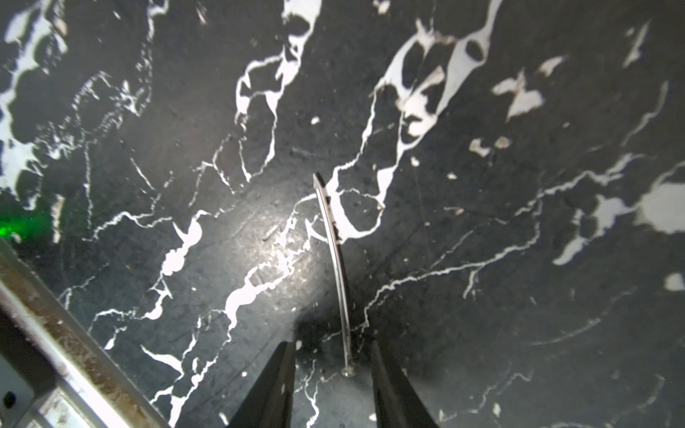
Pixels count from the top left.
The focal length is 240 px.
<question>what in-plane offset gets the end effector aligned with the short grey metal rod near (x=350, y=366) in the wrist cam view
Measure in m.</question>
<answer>Right: 0.007 meters; down: 0.009 meters</answer>
